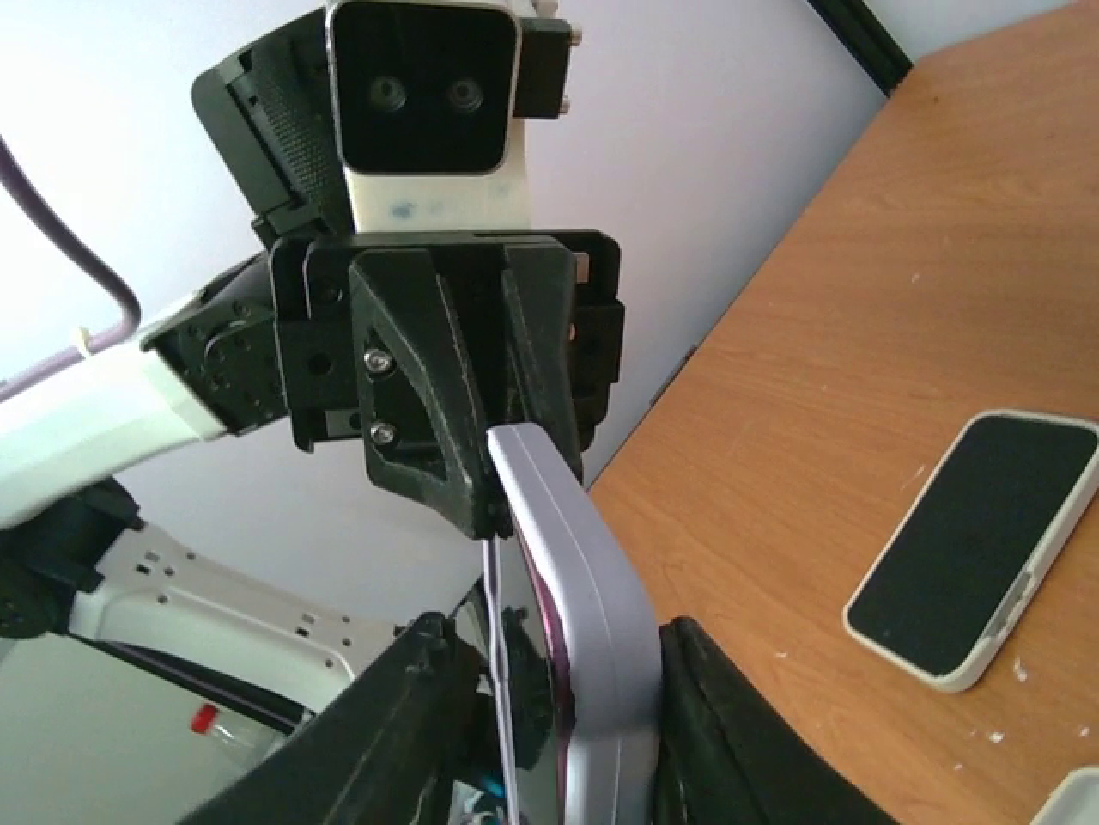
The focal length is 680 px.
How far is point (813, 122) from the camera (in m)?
0.79
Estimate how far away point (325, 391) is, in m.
0.20
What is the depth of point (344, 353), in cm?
19.3
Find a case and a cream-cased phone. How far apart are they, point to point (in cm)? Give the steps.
Case: pixel (593, 585), depth ≈ 8.2 cm
Cream-cased phone: pixel (971, 542), depth ≈ 33.9 cm
Gap in the image plane ≈ 21.5 cm
Depth gap = 33.9 - 8.2 = 25.7 cm
Total distance = √(gap in the image plane² + depth gap²) = √(21.5² + 25.7²) = 33.5 cm
